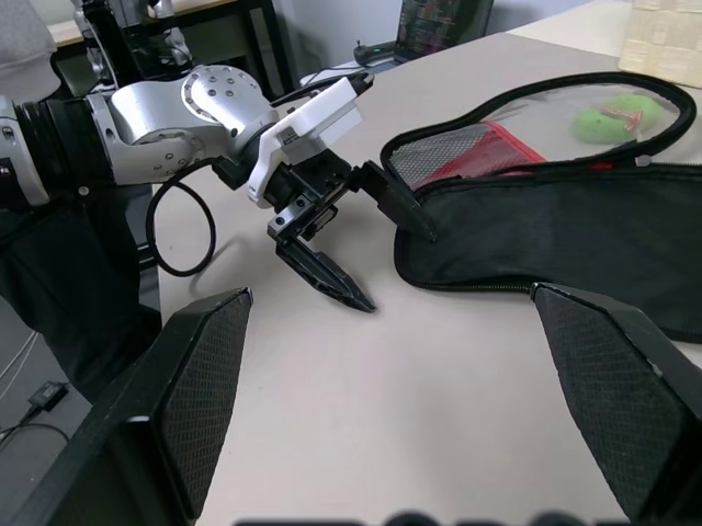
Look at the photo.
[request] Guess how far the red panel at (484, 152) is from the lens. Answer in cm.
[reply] 39cm.
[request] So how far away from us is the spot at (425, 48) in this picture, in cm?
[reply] 107cm.
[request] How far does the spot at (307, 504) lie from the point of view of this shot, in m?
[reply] 0.20m.
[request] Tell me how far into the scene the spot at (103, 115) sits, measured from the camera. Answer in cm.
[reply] 26cm.
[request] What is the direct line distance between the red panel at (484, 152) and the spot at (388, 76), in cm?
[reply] 30cm.
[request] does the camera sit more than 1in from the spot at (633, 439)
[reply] Yes.
